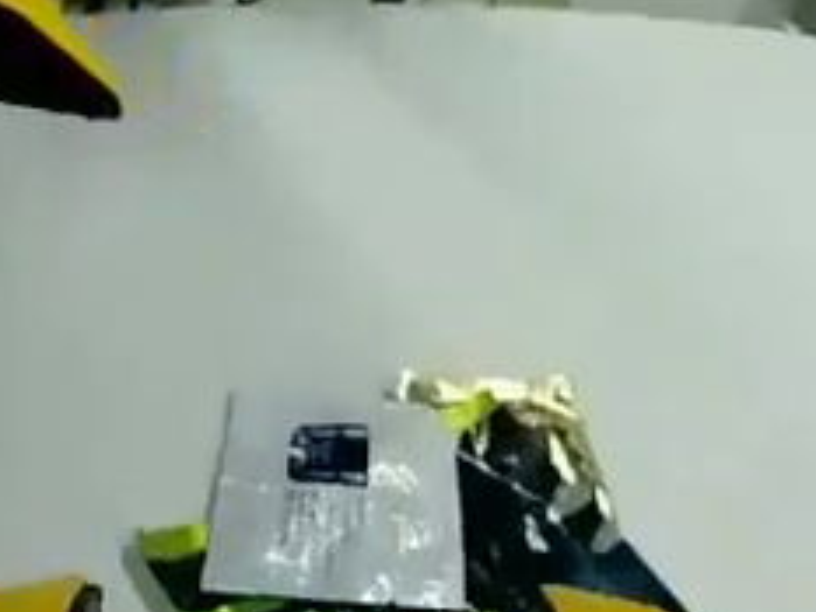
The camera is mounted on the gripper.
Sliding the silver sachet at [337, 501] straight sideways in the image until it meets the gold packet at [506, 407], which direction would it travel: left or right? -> right
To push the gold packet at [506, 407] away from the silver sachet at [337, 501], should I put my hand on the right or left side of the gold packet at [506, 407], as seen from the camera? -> left
